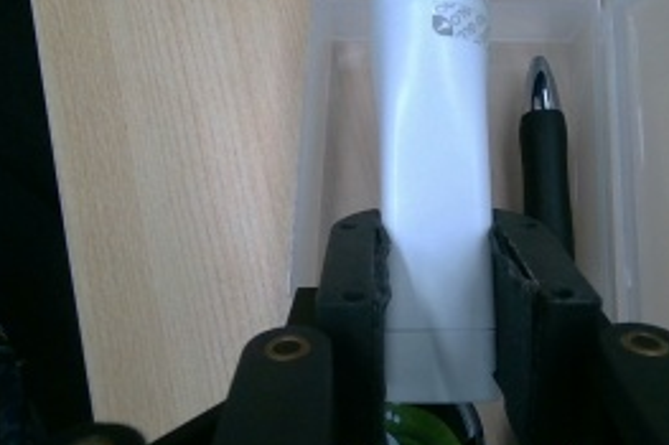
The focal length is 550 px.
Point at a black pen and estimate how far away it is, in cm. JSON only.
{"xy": [545, 171], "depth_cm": 13.5}
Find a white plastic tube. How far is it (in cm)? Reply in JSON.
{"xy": [433, 141], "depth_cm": 9.9}
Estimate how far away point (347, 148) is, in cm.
14.9
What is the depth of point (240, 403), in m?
0.06
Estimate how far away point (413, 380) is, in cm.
9.4
